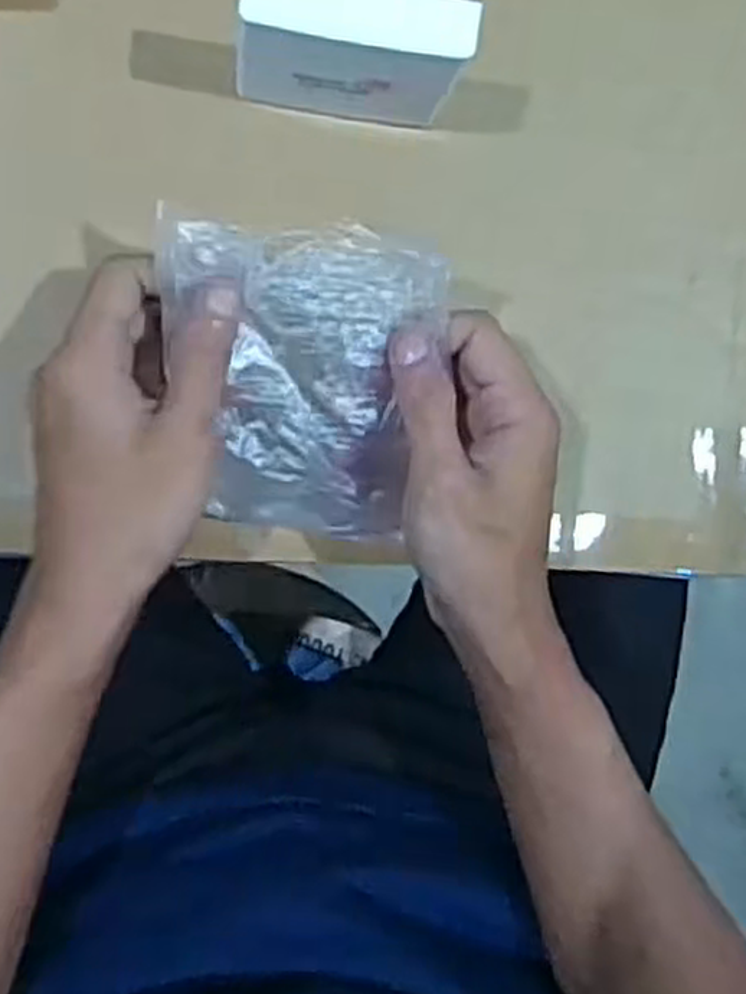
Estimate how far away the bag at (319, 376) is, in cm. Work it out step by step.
Opposite edges: (302, 231), (302, 533)
Actual size ≈ 11.8 cm
Size in pixels = 533 − 231 = 302 px
Focal length ≈ 1060 px
Depth = focal length × actual size ÷ size in pixels = 1060 × 11.8 ÷ 302 = 41.4 cm
